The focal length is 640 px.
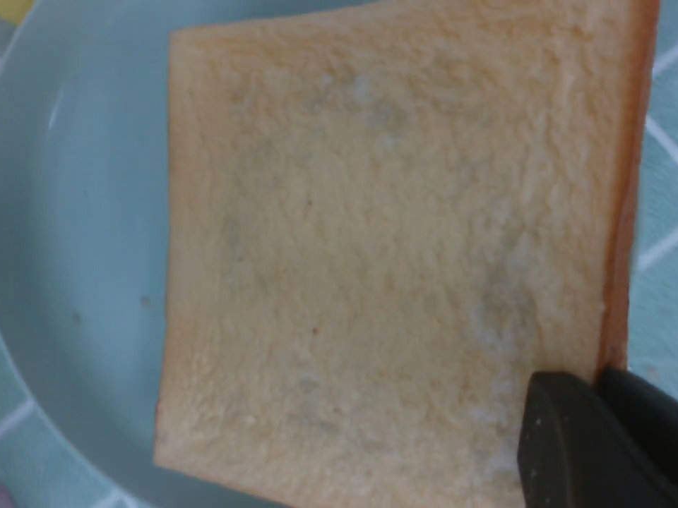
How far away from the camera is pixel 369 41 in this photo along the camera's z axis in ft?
0.441

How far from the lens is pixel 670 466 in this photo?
0.293 feet

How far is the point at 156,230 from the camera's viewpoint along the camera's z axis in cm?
20.0

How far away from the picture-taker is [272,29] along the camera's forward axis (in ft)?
0.476

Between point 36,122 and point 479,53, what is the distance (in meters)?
0.140

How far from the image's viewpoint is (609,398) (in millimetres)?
105

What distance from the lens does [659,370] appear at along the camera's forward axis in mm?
182

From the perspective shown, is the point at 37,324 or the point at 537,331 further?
the point at 37,324

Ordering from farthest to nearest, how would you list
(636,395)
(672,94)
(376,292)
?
(672,94)
(376,292)
(636,395)

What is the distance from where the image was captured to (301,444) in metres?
0.139

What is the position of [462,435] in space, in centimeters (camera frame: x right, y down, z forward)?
(2.4, 3.5, 12.3)

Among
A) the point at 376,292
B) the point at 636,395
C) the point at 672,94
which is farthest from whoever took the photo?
the point at 672,94

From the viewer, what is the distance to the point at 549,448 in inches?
3.89

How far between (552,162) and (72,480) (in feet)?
0.580

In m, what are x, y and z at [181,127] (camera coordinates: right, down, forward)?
(-0.038, -0.031, 0.156)

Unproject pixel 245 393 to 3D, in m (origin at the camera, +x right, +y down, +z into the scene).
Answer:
(-0.021, 0.032, 0.146)

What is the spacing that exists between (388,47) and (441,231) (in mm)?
40

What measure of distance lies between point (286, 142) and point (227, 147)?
1.6cm

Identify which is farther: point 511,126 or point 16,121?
point 16,121

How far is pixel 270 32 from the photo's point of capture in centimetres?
14.5

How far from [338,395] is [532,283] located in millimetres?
47

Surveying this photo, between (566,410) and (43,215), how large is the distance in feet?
0.541

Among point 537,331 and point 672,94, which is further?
point 672,94
